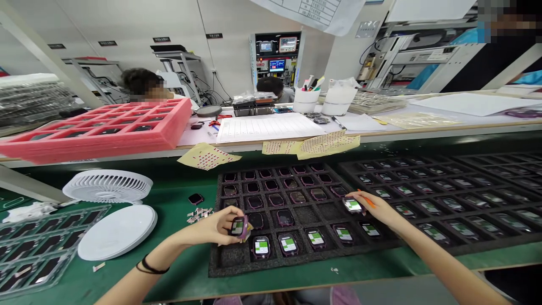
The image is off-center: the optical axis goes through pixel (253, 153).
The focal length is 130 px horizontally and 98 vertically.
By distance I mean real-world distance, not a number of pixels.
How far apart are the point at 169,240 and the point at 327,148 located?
471mm

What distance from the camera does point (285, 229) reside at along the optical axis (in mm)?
337

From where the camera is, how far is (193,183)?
97.8cm

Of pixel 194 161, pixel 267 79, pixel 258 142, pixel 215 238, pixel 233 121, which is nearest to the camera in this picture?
pixel 215 238

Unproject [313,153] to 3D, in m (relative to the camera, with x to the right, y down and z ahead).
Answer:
(0.190, 0.000, 0.427)

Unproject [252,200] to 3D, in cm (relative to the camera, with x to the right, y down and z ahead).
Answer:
(-0.3, 19.7, 42.2)

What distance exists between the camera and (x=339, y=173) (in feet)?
1.664

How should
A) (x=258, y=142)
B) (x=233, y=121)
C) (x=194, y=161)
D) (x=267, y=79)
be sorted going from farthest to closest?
1. (x=267, y=79)
2. (x=233, y=121)
3. (x=194, y=161)
4. (x=258, y=142)

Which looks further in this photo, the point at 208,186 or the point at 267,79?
the point at 267,79

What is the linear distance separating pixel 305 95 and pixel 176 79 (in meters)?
2.154

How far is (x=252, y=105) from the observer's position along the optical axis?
524 millimetres

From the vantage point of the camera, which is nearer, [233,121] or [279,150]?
[279,150]

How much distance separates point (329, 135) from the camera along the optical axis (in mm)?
371

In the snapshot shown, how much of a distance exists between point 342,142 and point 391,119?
0.673 feet

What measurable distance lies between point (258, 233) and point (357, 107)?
0.642 m

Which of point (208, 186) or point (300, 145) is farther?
point (208, 186)

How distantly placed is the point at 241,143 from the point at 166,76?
7.681 feet

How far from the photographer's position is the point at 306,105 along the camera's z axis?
0.523 m

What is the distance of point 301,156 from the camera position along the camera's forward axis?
1.429 feet

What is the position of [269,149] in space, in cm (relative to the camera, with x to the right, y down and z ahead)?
(4.7, -1.4, 39.9)

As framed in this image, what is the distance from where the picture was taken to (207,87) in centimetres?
277.0

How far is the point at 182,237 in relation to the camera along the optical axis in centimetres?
23.8

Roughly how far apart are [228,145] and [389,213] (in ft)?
1.379
